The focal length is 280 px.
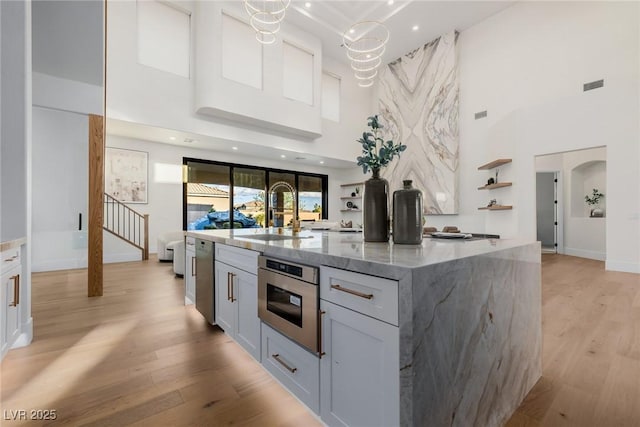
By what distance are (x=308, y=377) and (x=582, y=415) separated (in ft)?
4.41

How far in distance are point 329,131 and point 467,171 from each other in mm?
3770

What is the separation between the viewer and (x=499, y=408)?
1.23 metres

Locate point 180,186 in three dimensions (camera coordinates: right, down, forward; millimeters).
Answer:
(-3319, -642, 6648)

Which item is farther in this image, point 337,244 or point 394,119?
point 394,119

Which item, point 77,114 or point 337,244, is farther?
point 77,114

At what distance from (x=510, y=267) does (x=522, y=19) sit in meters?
7.18

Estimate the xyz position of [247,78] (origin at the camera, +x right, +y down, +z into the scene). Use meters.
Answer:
(-1.52, -2.83, 5.85)

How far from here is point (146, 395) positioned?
150cm

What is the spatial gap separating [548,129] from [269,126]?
5601 millimetres

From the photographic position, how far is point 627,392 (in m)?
1.51

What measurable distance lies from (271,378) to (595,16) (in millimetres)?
7560

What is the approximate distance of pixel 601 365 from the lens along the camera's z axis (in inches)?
70.1

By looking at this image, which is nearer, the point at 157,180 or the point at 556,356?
the point at 556,356

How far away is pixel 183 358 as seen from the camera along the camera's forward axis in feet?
6.19

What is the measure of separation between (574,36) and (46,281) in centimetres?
940

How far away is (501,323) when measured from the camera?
1235 millimetres

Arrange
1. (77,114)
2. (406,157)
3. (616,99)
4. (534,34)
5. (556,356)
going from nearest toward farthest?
1. (556,356)
2. (77,114)
3. (616,99)
4. (534,34)
5. (406,157)

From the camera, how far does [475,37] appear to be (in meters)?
6.67

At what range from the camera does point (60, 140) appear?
10.8 ft

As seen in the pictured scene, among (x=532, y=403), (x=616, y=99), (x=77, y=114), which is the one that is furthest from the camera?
(x=616, y=99)

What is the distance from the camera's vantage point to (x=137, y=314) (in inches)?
106

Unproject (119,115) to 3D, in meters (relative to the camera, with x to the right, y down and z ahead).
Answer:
(-3.37, -1.65, 4.69)
